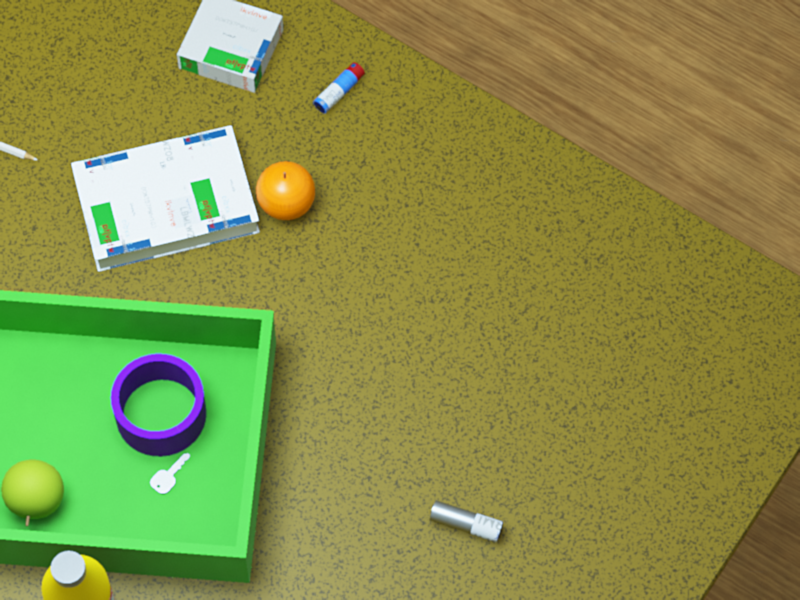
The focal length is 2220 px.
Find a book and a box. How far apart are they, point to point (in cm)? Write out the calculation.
Book: pixel (165, 198), depth ≈ 231.8 cm
Box: pixel (230, 43), depth ≈ 240.0 cm
Gap in the image plane ≈ 18.2 cm
Depth gap = 240.0 - 231.8 = 8.2 cm
Straight-line distance = sqrt(gap in the image plane^2 + depth gap^2) = sqrt(18.2^2 + 8.2^2) = 20.0 cm
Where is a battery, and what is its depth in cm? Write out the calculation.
Pixel: (339, 87)
Opposite edges: (318, 109), (360, 66)
Apparent span = sqrt((360 - 318)^2 + (109 - 66)^2) = 60 px
True span ≈ 6.8 cm
Depth = focal length * true span / apparent span = 2220 * 6.8 / 60 = 251.6 cm
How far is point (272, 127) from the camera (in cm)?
238.9
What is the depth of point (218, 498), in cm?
219.9
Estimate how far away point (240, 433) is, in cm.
223.0
